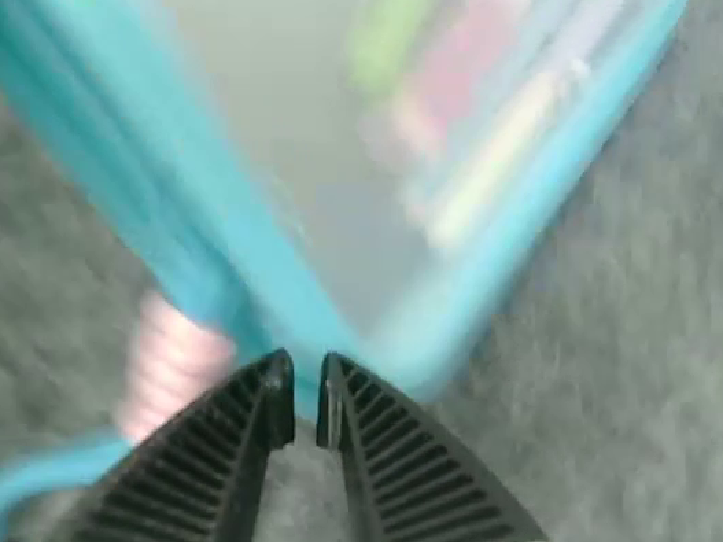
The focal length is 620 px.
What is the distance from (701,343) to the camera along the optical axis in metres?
0.21

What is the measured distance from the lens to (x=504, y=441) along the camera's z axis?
0.19 meters

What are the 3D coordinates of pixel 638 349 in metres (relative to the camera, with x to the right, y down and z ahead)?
(0.091, 0.026, 0.206)

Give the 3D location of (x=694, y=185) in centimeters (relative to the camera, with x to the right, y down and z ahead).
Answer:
(11.9, -3.0, 22.4)

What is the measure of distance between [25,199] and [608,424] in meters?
0.18

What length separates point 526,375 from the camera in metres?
0.20

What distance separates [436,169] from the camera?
0.651 feet

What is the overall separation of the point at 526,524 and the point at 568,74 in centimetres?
17.2

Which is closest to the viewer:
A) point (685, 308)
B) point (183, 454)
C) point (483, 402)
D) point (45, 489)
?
point (183, 454)

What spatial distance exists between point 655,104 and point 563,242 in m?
0.07

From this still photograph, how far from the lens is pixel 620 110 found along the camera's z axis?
0.22 metres

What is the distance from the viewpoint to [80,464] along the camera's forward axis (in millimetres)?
158

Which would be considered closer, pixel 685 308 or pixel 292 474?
pixel 292 474

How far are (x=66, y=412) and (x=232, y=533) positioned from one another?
8.9cm

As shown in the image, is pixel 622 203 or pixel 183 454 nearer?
pixel 183 454

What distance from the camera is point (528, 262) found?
202mm

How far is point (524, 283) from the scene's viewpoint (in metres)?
0.20

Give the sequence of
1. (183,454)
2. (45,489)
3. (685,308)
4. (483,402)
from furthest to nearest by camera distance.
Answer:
1. (685,308)
2. (483,402)
3. (45,489)
4. (183,454)

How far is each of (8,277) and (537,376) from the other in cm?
15.5

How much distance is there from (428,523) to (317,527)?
0.10 meters

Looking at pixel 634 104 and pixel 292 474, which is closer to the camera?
pixel 292 474

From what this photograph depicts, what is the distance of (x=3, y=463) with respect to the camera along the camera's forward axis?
0.508 feet

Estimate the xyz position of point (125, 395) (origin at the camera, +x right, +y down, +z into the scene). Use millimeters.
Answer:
(-63, 33, 164)
